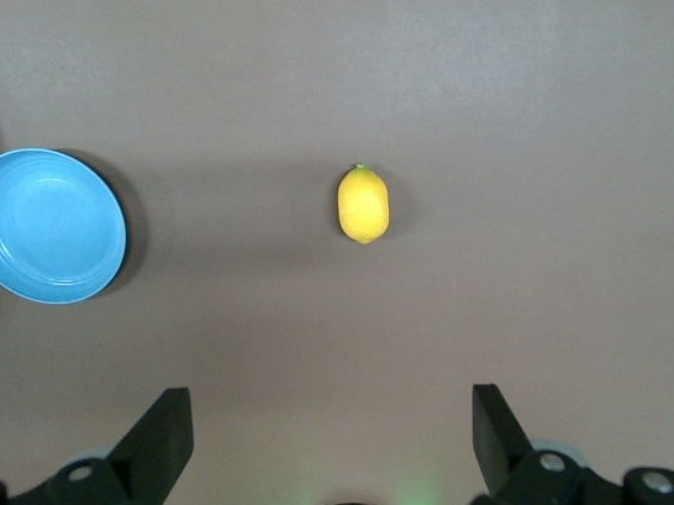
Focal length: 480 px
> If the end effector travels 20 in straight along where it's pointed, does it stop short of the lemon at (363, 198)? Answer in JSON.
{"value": false}
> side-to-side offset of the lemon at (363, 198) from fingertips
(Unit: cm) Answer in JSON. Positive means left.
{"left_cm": -1.3}
